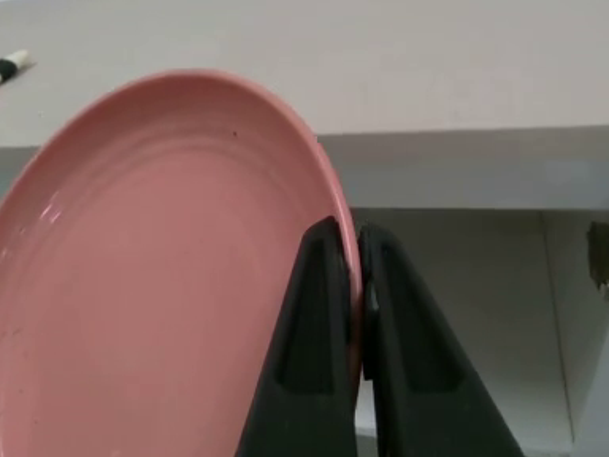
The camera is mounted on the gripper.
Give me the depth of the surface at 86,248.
7.0 inches

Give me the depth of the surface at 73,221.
7.1 inches

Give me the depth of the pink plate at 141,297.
6.4 inches

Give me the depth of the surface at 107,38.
22.6 inches

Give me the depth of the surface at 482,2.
17.8 inches

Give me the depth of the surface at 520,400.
20.5 inches

